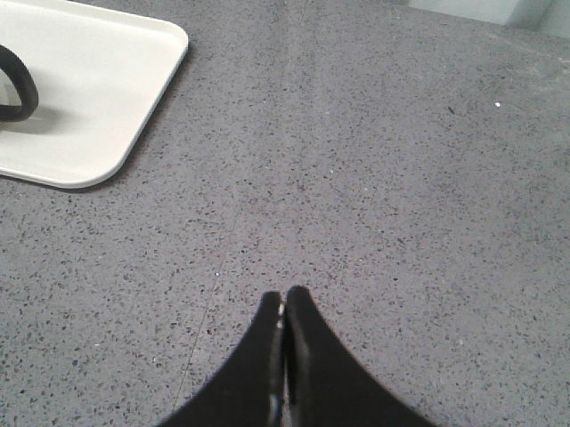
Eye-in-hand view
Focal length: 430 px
| range delta point 463,57 minus point 500,135 | 7.4cm |
| less depth (point 524,383 vs point 280,412) | point 280,412 |
| point 525,60 or point 392,385 in front | point 392,385 |
| point 525,60–point 524,383 distance | 36.7cm |
| direct distance point 463,57–point 500,135 | 12.2cm |
| point 142,224 distance from point 392,385 | 19.6cm |
| viewer distance to point 142,224 | 31.1cm |
